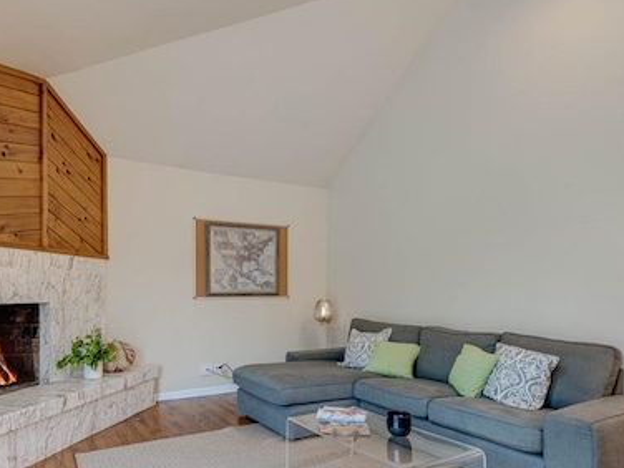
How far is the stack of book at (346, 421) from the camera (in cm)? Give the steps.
Endpoints: (316, 420), (368, 422)
Real size ≈ 30.5 cm
Size in the image = √((368 - 316)² + (422 - 420)²) = 52 px
Focal length ≈ 480 px
Distance from the camera = focal length · real size / size in the image = 480 · 30.5 / 52 = 281.5 cm
